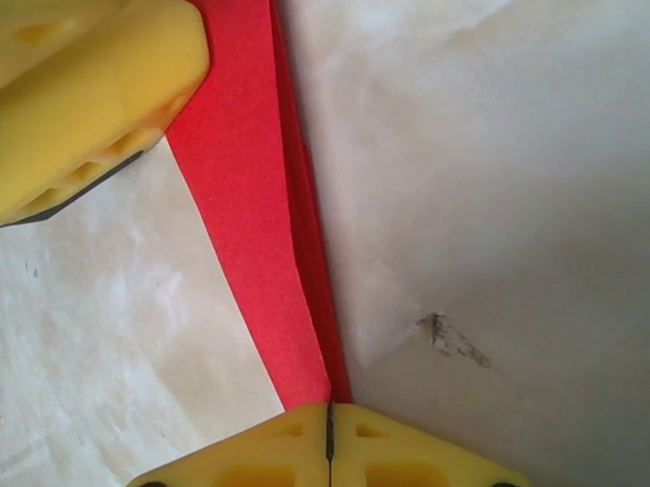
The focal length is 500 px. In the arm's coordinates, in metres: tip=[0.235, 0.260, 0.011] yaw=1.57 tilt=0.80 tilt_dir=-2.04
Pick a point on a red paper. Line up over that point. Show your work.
Red paper: at (241, 152)
Where the gripper would land: (344, 423)
Offset right in the image: about -0.026 m
Offset up in the image: about 0.052 m
Image right, in the arm's axes = (cos(yaw), sin(yaw)) = (cos(1.57), sin(1.57)) = (0.001, 1.000)
Image up, in the arm's axes = (-sin(yaw), cos(yaw)) = (-1.000, 0.001)
Move = offset right * image right + offset up * image up = -0.026 * (0.001, 1.000) + 0.052 * (-1.000, 0.001) = (-0.052, -0.026) m
Target = tip + move = (0.235, 0.260) + (-0.052, -0.026) = (0.183, 0.234) m
Length of the move = sqrt((-0.052)^2 + (-0.026)^2) = 0.058 m
Already lined up (within 0.02 m)? 0.058 >= 0.02, so no
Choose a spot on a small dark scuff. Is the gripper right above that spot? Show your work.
Small dark scuff: at (441, 335)
Where the gripper would land: (344, 423)
Offset right in the image: about 0.020 m
Offset up in the image: about 0.021 m
Image right, in the arm's axes = (cos(yaw), sin(yaw)) = (cos(1.57), sin(1.57)) = (0.001, 1.000)
Image up, in the arm's axes = (-sin(yaw), cos(yaw)) = (-1.000, 0.001)
Move = offset right * image right + offset up * image up = 0.020 * (0.001, 1.000) + 0.021 * (-1.000, 0.001) = (-0.021, 0.020) m
Target = tip + move = (0.235, 0.260) + (-0.021, 0.020) = (0.214, 0.280) m
Length of the move = sqrt((-0.021)^2 + 0.020^2) = 0.029 m
Lined up (within 0.02 m)? 0.029 >= 0.02, so no
